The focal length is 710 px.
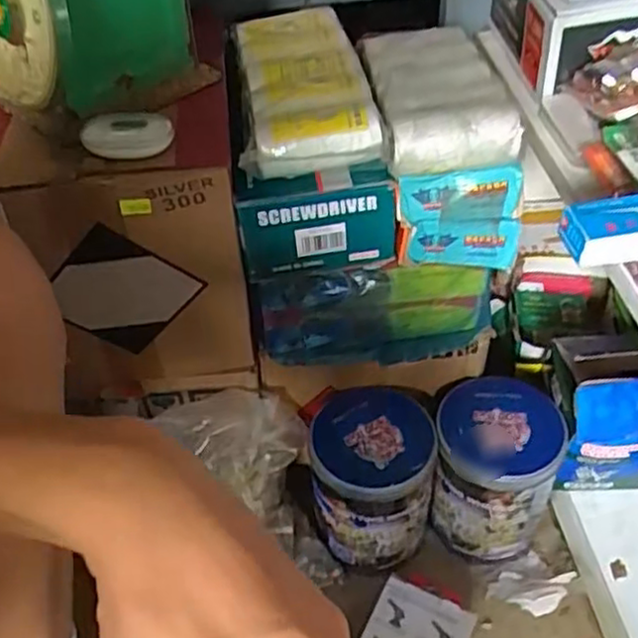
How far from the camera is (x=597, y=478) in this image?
2.210 feet

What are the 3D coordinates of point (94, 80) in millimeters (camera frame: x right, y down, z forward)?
(-172, -181, 538)

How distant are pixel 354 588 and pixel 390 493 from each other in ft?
0.520

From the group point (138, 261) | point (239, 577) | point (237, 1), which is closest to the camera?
point (239, 577)

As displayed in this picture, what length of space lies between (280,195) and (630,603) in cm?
47.2

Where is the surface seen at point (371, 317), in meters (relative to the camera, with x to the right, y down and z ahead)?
(0.045, -0.001, 0.626)

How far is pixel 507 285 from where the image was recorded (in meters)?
0.848

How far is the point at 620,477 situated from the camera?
67.5 centimetres

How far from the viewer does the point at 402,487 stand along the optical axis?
61.7cm

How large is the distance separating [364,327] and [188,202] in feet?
0.663

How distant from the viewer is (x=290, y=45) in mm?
594

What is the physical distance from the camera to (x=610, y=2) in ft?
1.931

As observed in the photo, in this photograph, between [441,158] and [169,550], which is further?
[441,158]

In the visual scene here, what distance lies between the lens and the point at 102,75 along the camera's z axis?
0.540m

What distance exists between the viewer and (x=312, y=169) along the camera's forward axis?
0.520 metres

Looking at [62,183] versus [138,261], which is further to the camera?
[138,261]

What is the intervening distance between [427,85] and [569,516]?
428 millimetres

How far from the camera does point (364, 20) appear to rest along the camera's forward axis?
797mm

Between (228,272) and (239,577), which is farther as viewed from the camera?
(228,272)

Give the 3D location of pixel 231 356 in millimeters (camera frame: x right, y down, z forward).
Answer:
(-77, 33, 621)

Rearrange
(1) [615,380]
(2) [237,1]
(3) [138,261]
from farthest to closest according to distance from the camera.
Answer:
(2) [237,1] > (1) [615,380] > (3) [138,261]

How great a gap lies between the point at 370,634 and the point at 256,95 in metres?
0.471

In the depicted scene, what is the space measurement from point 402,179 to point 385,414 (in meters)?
0.241
